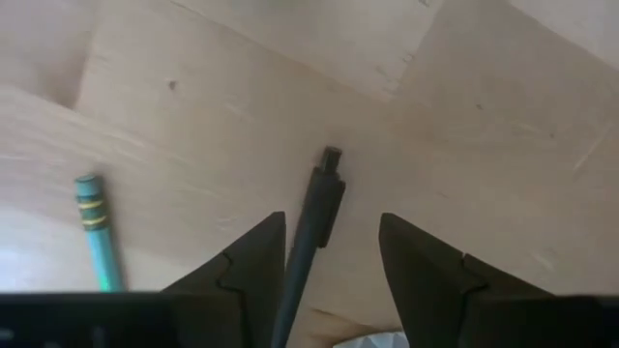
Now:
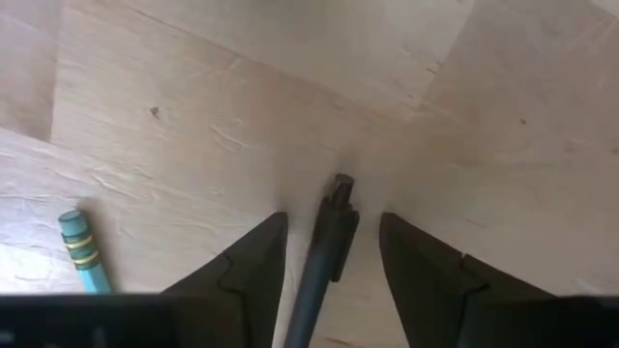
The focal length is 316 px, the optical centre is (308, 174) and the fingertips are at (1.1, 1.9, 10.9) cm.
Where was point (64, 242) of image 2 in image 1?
[77, 202]
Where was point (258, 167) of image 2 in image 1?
[259, 139]
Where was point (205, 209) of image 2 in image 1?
[208, 176]
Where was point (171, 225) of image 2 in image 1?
[176, 191]
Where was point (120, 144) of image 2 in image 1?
[138, 114]
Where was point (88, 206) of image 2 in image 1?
[102, 170]
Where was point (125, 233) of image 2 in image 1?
[133, 197]
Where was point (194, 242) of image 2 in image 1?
[196, 207]
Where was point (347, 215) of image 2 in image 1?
[335, 185]
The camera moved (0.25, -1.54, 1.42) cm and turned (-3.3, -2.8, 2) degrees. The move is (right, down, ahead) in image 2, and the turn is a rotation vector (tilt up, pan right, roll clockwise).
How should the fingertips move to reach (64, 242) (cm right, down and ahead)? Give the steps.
Match in image 1: (77, 202)
Lens distortion: small
With the camera's turn undone = (77, 202) rotated by (3.3, 2.8, -2) degrees = (102, 191)
Disparity in y = 191 - 242 = -51 px
Pixels from centre = 191 - 174 = 17 px
Depth = (focal length * move down - pixels from centre * move ahead) / disparity = (316 * (-1.54) - 17 * 1.42) / (-51) = (-486.64 - 24.14) / (-51) = -510.78 / (-51) = 10.0 cm
Right of the camera = (x - centre x) * depth / focal length = (64 - 308) * 10.0 / 316 = -7.7 cm
Down from the camera = (y - centre y) * depth / focal length = (242 - 174) * 10.0 / 316 = 2.2 cm
Offset = (right, down, depth) - fingertips = (-7.7, 2.2, 10.0) - (1.1, 1.9, 10.9) = (-8.8, 0.3, -0.9) cm
Between the fingers? no
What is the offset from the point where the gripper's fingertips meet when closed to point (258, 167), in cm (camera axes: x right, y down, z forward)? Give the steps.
Match in image 1: (259, 139)
Lens distortion: small
With the camera's turn undone = (259, 139) rotated by (3.3, 2.8, -2) degrees = (273, 122)
Disparity in y = 122 - 167 = -45 px
Pixels from centre = 122 - 174 = -52 px
Depth = (focal length * move down - pixels from centre * move ahead) / disparity = (316 * (-1.54) - (-52) * 1.42) / (-45) = (-486.64 - (-73.84)) / (-45) = -412.8 / (-45) = 9.2 cm
Right of the camera = (x - centre x) * depth / focal length = (258 - 308) * 9.2 / 316 = -1.5 cm
Down from the camera = (y - centre y) * depth / focal length = (167 - 174) * 9.2 / 316 = -0.2 cm
Offset = (right, down, depth) - fingertips = (-1.5, -0.2, 9.2) - (1.1, 1.9, 10.9) = (-2.6, -2.1, -1.7) cm
Between the fingers? no
